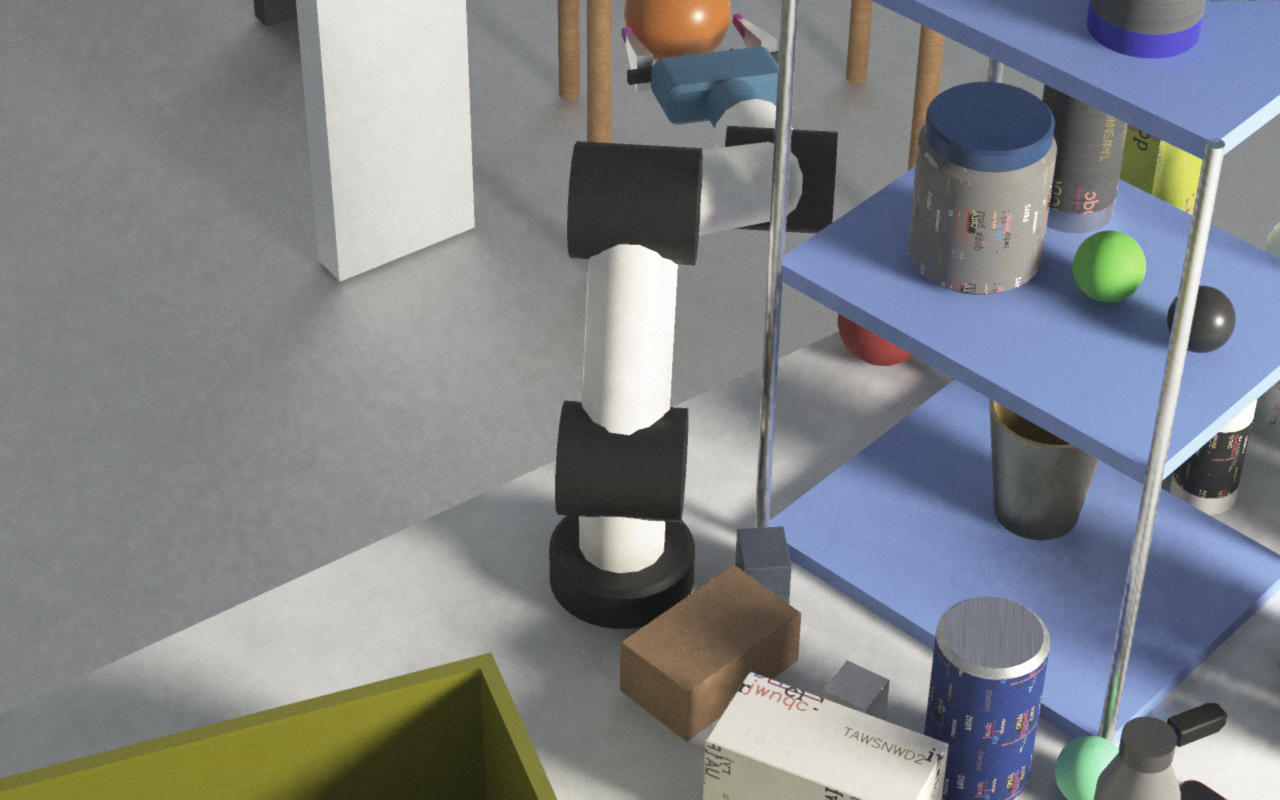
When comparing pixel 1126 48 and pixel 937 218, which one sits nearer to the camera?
pixel 1126 48

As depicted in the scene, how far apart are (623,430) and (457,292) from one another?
1.53 meters

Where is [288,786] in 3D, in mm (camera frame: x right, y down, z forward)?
(-201, 221, 1523)

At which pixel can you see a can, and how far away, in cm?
(987, 696), 152.8 cm

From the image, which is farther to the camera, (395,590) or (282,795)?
(395,590)

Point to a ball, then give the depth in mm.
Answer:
(1109,266), 1561 mm

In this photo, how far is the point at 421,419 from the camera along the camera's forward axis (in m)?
2.98

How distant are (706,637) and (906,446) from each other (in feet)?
0.85

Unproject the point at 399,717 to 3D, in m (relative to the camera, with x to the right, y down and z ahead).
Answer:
(-0.137, 0.182, 1.520)

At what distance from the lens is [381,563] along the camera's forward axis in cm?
175.2

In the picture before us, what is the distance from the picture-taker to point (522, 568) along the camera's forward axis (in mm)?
1750

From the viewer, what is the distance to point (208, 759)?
1.49 metres

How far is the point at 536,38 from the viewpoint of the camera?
3568mm

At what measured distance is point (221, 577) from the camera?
2.79 metres

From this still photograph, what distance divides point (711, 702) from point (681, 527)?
14.2 cm

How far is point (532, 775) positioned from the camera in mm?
1457

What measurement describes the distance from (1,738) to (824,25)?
7.179 feet

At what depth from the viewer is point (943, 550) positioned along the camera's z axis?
1.75 m

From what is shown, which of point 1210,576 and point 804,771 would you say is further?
point 1210,576
